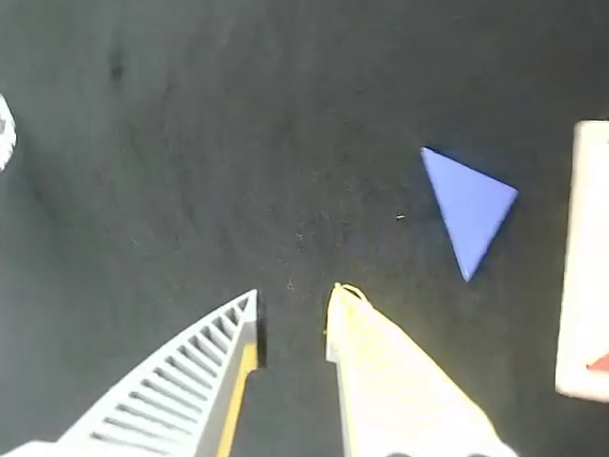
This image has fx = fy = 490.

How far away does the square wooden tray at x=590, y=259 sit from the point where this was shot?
Roughly 22.5 centimeters
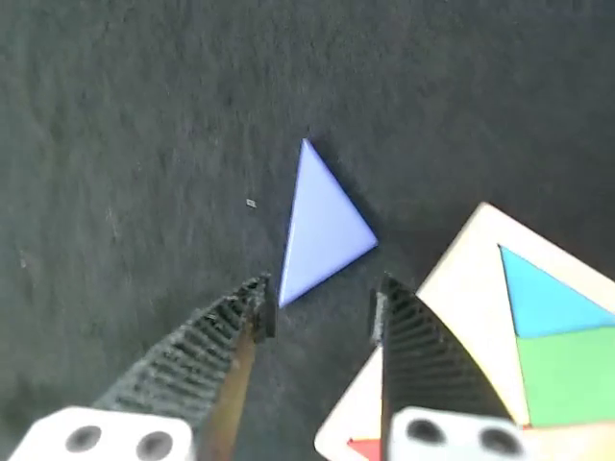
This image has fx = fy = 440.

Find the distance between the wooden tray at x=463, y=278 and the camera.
Roughly 17.5 centimeters
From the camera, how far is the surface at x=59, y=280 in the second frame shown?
Roughly 21.9 centimeters
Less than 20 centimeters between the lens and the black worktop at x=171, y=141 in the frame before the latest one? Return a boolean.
False
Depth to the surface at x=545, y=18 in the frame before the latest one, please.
Roughly 23.7 centimeters
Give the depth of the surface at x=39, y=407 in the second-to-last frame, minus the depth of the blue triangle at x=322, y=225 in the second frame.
8.6 centimeters
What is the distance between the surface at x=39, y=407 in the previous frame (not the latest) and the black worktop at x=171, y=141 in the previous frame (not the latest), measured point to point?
Roughly 16.9 centimeters
